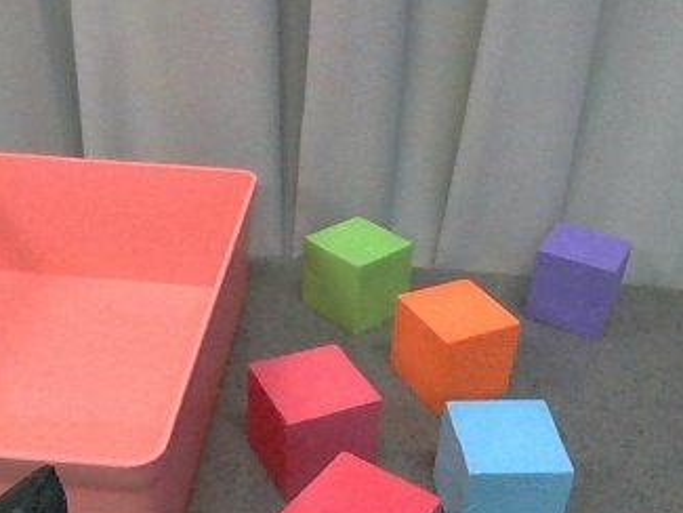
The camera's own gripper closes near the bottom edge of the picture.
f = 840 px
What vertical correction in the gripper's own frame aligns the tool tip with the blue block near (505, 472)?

Move 20.5 cm down.

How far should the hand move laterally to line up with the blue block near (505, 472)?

7.9 cm to the right, roughly.

